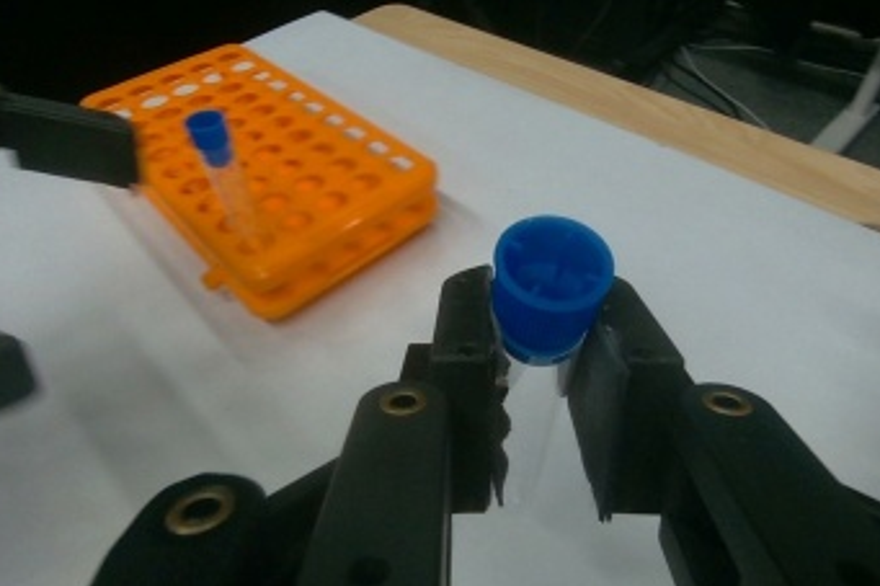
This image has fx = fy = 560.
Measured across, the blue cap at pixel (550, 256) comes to 1.6 centimetres.
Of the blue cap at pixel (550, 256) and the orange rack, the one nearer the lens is the blue cap.
